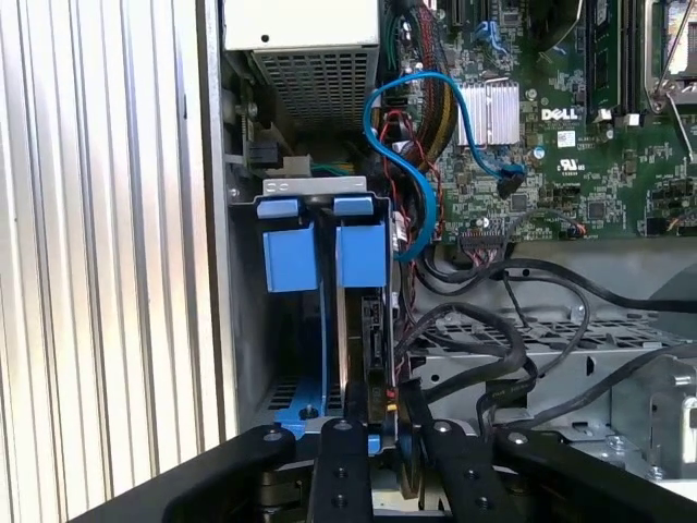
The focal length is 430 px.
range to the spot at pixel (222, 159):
6.7 in
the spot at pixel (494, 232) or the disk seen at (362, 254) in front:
the disk seen at (362, 254)
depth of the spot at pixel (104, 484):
13.7 in
